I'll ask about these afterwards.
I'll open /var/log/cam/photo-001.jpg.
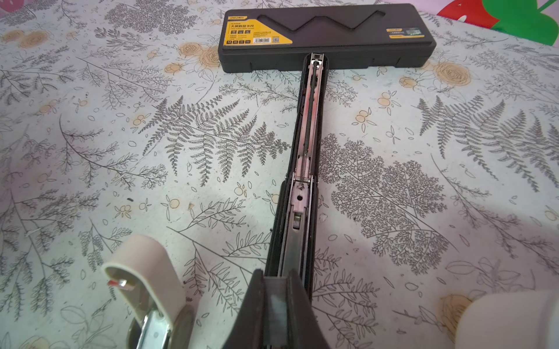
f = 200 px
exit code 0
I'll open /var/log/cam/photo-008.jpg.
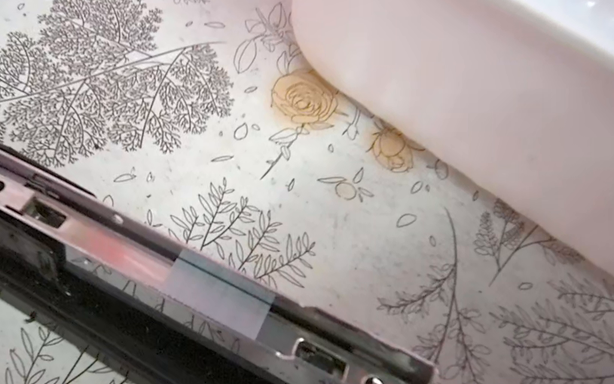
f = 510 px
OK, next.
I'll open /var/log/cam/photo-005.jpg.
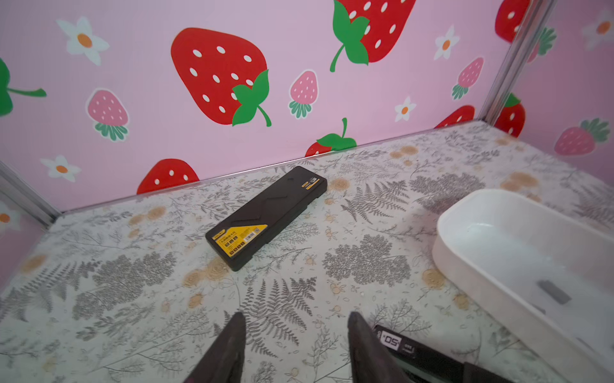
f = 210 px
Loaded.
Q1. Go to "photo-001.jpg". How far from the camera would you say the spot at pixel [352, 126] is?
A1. 20.2 centimeters

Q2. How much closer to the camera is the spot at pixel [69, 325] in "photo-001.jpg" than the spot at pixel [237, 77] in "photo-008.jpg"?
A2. 8.1 centimeters

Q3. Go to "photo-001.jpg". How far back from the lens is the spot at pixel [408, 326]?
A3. 12.8 centimeters

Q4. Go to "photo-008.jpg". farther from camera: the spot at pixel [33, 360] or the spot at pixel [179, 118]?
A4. The spot at pixel [179, 118]

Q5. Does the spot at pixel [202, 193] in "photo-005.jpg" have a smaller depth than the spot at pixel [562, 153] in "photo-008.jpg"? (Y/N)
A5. N

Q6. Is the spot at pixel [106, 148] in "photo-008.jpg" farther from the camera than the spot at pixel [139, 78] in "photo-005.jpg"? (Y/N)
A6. N

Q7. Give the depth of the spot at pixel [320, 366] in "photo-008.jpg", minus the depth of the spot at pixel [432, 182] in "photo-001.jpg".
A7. -5.6 centimeters

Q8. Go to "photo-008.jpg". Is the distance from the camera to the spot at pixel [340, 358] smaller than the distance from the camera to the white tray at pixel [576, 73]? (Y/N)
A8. Y

